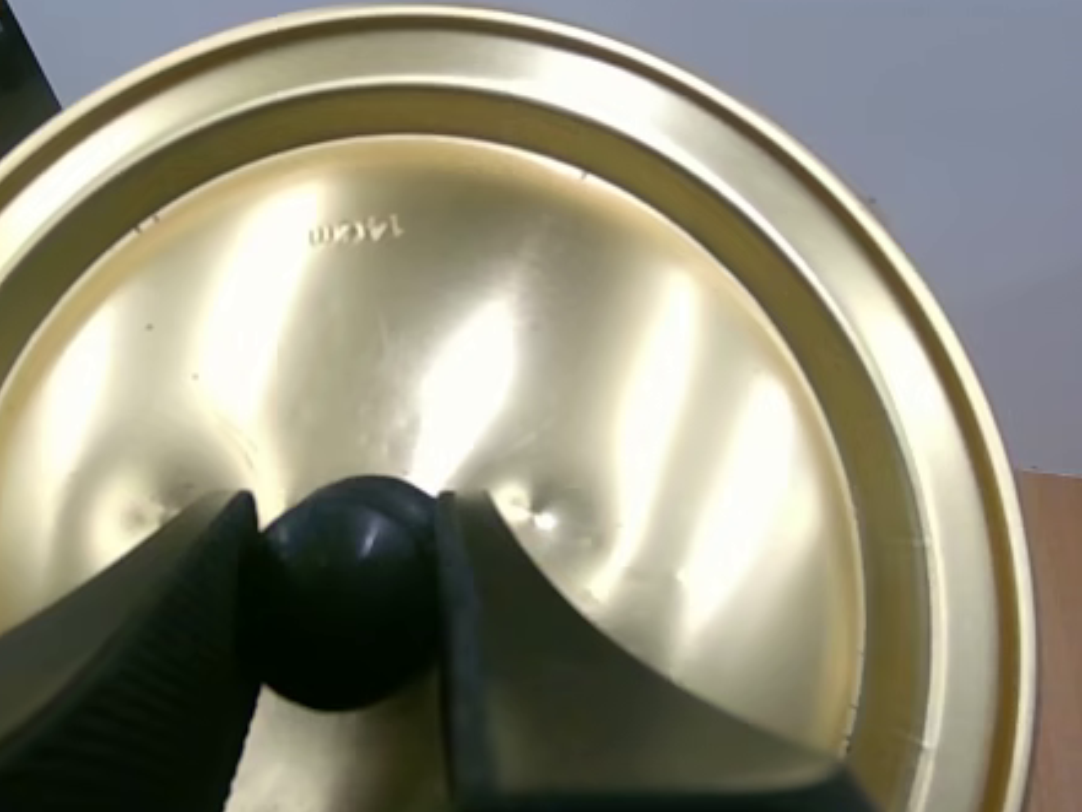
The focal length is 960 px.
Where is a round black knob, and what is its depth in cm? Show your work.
Position in the image: (344, 580)
Edge pixels: (342, 482), (342, 707)
Size in the image = 707 - 482 = 225 px
True size ≈ 2.7 cm
Depth = focal length * true size / size in the image = 960 * 2.7 / 225 = 11.5 cm
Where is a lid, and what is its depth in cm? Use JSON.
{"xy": [442, 248], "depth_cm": 15.4}
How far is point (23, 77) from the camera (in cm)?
292.5
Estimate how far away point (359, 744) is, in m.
0.129
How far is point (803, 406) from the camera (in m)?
0.143
